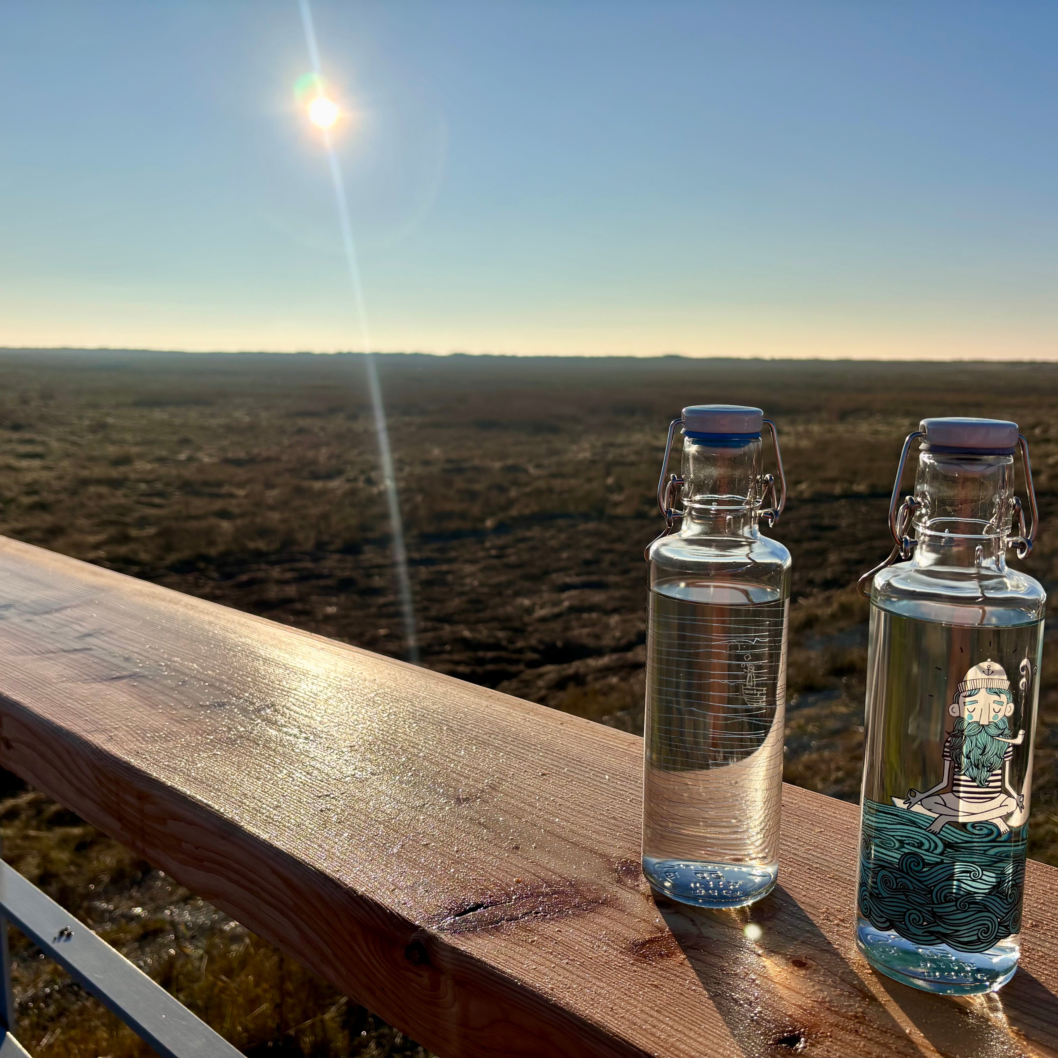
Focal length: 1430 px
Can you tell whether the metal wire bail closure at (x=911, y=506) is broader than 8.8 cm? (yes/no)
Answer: No.
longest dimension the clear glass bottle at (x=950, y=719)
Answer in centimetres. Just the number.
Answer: 23.4
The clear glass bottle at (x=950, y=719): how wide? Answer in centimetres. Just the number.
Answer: 6.8
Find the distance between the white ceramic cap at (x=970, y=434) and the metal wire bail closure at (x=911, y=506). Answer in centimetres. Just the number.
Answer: 6.1
